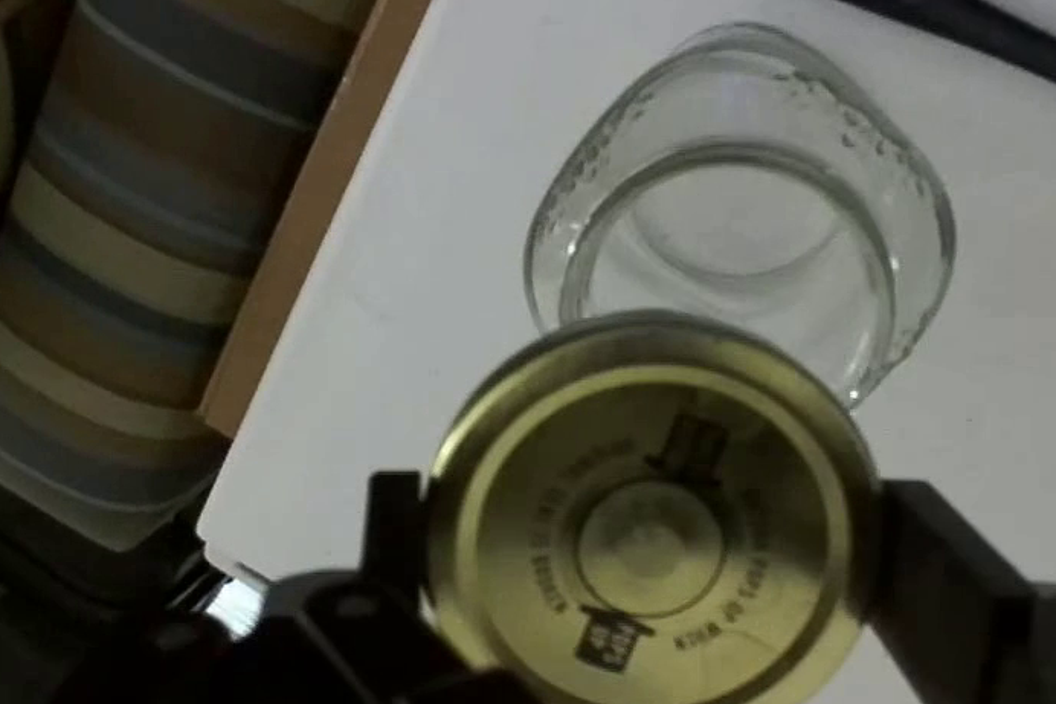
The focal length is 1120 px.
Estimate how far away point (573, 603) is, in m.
0.158
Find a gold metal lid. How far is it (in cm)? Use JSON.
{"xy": [653, 500], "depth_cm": 15.6}
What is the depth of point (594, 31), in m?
0.356
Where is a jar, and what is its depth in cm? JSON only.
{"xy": [748, 202], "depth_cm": 19.5}
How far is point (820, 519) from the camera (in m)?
0.156
